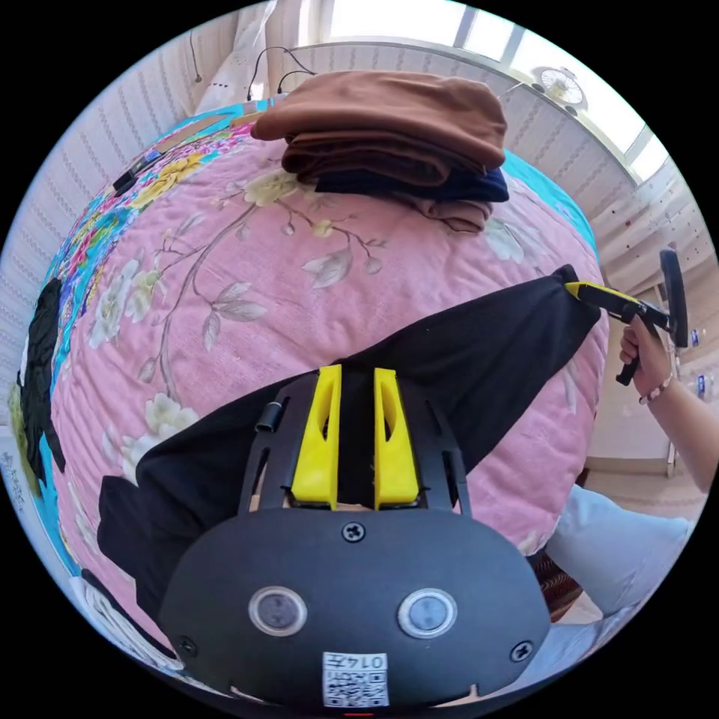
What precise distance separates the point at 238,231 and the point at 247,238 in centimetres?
2.3

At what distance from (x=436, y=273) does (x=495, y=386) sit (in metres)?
0.14

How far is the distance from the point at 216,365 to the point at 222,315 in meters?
0.05

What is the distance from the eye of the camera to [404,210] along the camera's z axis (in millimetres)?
236

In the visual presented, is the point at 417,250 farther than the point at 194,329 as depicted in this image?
Yes

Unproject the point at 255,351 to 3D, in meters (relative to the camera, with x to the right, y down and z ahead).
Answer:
(-0.099, -0.015, 0.181)

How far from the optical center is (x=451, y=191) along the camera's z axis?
198mm

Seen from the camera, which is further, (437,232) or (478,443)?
(437,232)

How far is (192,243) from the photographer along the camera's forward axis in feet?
0.63

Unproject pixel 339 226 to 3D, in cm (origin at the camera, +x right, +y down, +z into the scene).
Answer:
(-2.7, -16.9, 22.0)

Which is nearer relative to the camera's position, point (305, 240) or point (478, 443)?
point (478, 443)

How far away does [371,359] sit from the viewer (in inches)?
7.46

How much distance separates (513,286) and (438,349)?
0.507ft

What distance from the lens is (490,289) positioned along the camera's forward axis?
0.710ft

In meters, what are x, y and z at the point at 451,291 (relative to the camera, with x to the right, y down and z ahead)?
(0.097, -0.083, 0.210)

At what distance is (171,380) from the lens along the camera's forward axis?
0.544ft

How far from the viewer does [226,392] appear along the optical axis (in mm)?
171

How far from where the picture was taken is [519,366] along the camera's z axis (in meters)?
0.20

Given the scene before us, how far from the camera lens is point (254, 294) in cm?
19.2

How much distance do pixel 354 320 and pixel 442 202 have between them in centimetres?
21.3

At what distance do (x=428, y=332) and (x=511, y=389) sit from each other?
11.1 cm
